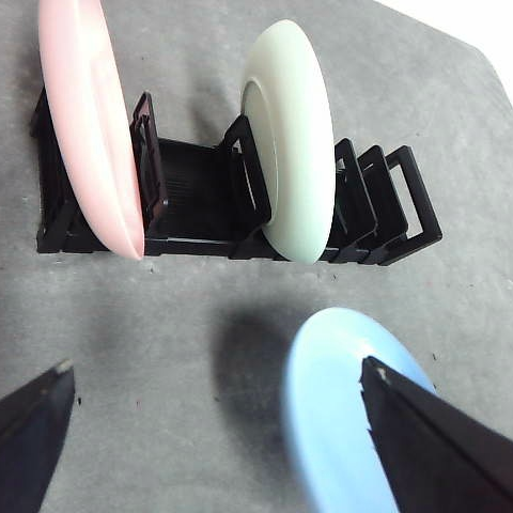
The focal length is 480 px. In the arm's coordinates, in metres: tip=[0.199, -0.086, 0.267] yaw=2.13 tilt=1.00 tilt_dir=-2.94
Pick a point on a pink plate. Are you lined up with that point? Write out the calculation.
Pink plate: pixel (88, 119)
Spot straight below the gripper: (35, 487)
Offset right in the image ≈ -0.034 m (measured parallel to the ground, though from here the point appears right of the landing spot)
Offset up in the image ≈ 0.151 m
Image right, in the arm's axes = (cos(yaw), sin(yaw)) = (cos(2.13), sin(2.13)) = (-0.531, 0.848)
Image up, in the arm's axes = (-sin(yaw), cos(yaw)) = (-0.848, -0.531)
Move = offset right × image right + offset up × image up = -0.034 × (-0.531, 0.848) + 0.151 × (-0.848, -0.531) = (-0.110, -0.109) m
Target = tip + move = (0.199, -0.086) + (-0.110, -0.109) = (0.089, -0.195) m
Length of the move = √((-0.110)² + (-0.109)²) = 0.155 m
Lined up (within 0.02 m)? 0.155 ≥ 0.02, so no
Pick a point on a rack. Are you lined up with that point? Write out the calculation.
Rack: pixel (190, 192)
Spot straight below the gripper: (35, 487)
Offset right in the image ≈ 0.090 m
Offset up in the image ≈ 0.257 m
Image right, in the arm's axes = (cos(yaw), sin(yaw)) = (cos(2.13), sin(2.13)) = (-0.531, 0.848)
Image up, in the arm's axes = (-sin(yaw), cos(yaw)) = (-0.848, -0.531)
Move = offset right × image right + offset up × image up = 0.090 × (-0.531, 0.848) + 0.257 × (-0.848, -0.531) = (-0.266, -0.060) m
Target = tip + move = (0.199, -0.086) + (-0.266, -0.060) = (-0.067, -0.146) m
Length of the move = √((-0.266)² + (-0.060)²) = 0.273 m
Lined up (within 0.02 m)? 0.273 ≥ 0.02, so no
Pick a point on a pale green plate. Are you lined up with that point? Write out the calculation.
Pale green plate: pixel (296, 140)
Spot straight below the gripper: (35, 487)
Offset right in the image ≈ 0.102 m
Offset up in the image ≈ 0.200 m
Image right, in the arm's axes = (cos(yaw), sin(yaw)) = (cos(2.13), sin(2.13)) = (-0.531, 0.848)
Image up, in the arm's axes = (-sin(yaw), cos(yaw)) = (-0.848, -0.531)
Move = offset right × image right + offset up × image up = 0.102 × (-0.531, 0.848) + 0.200 × (-0.848, -0.531) = (-0.224, -0.020) m
Target = tip + move = (0.199, -0.086) + (-0.224, -0.020) = (-0.025, -0.106) m
Length of the move = √((-0.224)² + (-0.020)²) = 0.225 m
Lined up (within 0.02 m)? 0.225 ≥ 0.02, so no
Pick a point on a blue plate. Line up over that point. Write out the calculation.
Blue plate: pixel (339, 406)
Spot straight below the gripper: (35, 487)
Offset right in the image ≈ 0.198 m
Offset up in the image ≈ 0.058 m
Image right, in the arm's axes = (cos(yaw), sin(yaw)) = (cos(2.13), sin(2.13)) = (-0.531, 0.848)
Image up, in the arm's axes = (-sin(yaw), cos(yaw)) = (-0.848, -0.531)
Move = offset right × image right + offset up × image up = 0.198 × (-0.531, 0.848) + 0.058 × (-0.848, -0.531) = (-0.154, 0.137) m
Target = tip + move = (0.199, -0.086) + (-0.154, 0.137) = (0.045, 0.051) m
Length of the move = √((-0.154)² + 0.137²) = 0.206 m
Lined up before the move (within 0.02 m)? 0.206 ≥ 0.02, so no
